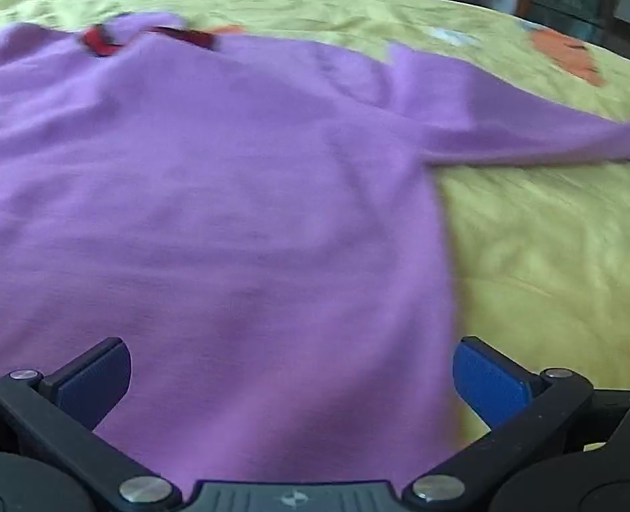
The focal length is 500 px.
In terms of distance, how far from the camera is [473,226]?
0.888 ft

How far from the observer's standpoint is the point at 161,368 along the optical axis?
18.9 centimetres

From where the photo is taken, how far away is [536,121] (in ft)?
1.127

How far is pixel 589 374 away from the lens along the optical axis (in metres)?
0.201

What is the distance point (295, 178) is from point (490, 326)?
0.137 meters

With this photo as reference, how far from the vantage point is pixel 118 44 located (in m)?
0.393

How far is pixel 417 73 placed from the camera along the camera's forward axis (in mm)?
354

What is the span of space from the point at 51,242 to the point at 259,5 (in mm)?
420

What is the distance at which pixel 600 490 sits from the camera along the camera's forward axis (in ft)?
0.172

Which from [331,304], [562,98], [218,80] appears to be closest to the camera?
[331,304]

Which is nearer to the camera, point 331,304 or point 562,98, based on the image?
point 331,304

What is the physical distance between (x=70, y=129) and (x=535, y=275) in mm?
305

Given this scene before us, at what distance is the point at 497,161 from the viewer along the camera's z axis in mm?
311

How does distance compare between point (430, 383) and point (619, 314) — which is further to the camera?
point (619, 314)

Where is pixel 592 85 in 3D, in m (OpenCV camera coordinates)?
(0.299, -0.177, 0.452)

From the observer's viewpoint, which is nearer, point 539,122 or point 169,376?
point 169,376

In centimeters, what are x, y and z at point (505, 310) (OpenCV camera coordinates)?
(9.2, 2.7, 22.8)

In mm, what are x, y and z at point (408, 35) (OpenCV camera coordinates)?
(102, -233, 488)

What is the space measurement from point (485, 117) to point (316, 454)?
26.0cm

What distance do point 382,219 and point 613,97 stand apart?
356mm

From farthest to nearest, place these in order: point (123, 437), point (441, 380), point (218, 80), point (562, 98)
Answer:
point (562, 98) → point (218, 80) → point (441, 380) → point (123, 437)

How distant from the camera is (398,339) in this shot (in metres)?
0.206

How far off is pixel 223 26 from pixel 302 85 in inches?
6.78
